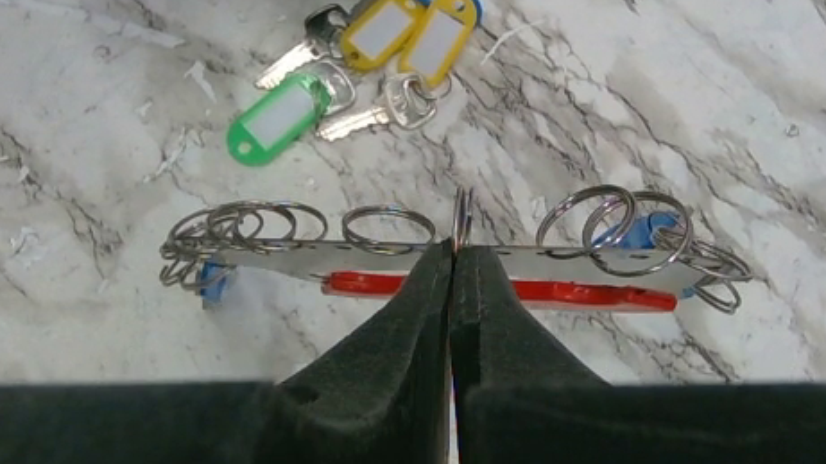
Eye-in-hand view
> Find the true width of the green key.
2.2 cm
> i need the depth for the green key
30.0 cm
